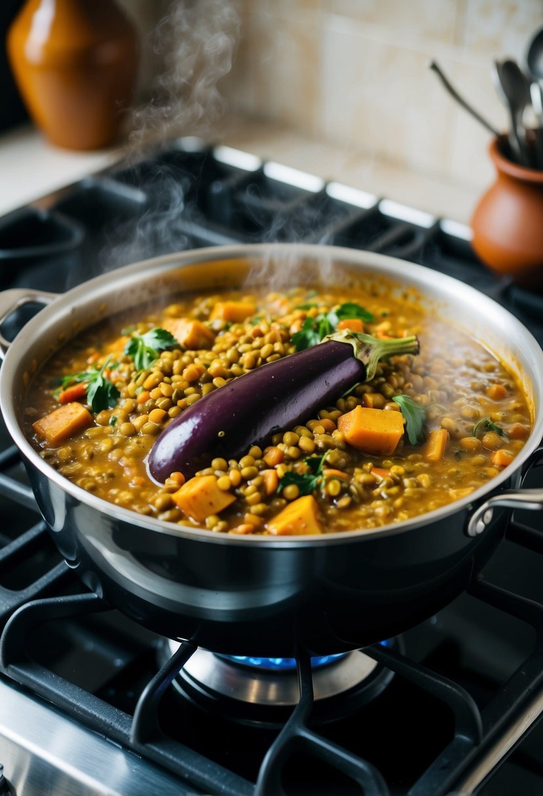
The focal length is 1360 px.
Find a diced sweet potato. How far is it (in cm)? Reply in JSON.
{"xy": [372, 430], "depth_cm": 73.3}
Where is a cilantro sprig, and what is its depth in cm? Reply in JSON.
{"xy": [327, 323], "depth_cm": 81.7}
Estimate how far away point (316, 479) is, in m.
0.71
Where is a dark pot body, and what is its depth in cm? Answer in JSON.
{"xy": [264, 578], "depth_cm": 63.2}
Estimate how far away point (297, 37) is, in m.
1.16
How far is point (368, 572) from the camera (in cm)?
63.6
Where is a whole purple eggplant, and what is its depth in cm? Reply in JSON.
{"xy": [269, 401], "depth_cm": 73.1}
